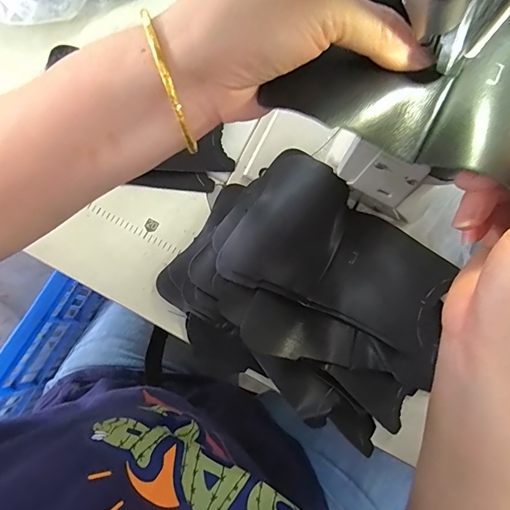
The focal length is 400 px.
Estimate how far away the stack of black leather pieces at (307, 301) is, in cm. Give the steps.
Endpoints: (207, 217), (431, 388)
True size: about 22.7 cm
Apparent size = sqrt((431 - 207)^2 + (388 - 217)^2) = 282 px
Distance from the camera = focal length * true size / apparent size = 400 * 22.7 / 282 = 32.2 cm
